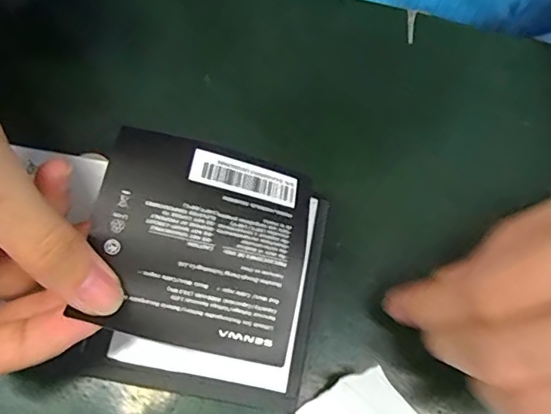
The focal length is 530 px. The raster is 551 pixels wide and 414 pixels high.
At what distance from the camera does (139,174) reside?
7.83 inches

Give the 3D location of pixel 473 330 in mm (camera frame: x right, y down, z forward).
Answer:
(60, 38, 162)

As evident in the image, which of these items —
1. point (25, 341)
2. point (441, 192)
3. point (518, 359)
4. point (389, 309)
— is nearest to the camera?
point (518, 359)

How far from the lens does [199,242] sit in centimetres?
19.6

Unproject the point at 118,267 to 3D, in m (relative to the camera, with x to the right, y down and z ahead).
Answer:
(-0.057, 0.022, 0.192)

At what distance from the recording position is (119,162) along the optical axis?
200mm

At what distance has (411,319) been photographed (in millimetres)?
188

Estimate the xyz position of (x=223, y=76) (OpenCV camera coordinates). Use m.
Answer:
(-0.029, -0.072, 0.295)

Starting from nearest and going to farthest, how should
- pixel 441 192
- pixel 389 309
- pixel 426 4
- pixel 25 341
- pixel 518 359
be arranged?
1. pixel 518 359
2. pixel 25 341
3. pixel 389 309
4. pixel 441 192
5. pixel 426 4

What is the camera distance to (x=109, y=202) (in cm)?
19.5

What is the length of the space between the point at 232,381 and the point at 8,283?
0.306ft

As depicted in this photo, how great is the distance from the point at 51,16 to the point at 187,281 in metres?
0.15

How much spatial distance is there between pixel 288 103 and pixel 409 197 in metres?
0.09

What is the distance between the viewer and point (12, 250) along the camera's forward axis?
16.5cm

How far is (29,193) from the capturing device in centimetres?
16.4

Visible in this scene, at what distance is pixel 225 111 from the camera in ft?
0.98

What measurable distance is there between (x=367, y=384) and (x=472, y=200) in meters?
0.12

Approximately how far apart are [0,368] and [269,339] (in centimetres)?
9.0

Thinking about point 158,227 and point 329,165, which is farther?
point 329,165

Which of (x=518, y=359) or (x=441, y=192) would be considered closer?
(x=518, y=359)

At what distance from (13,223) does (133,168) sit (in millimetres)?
50

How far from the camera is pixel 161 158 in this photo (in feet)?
0.67
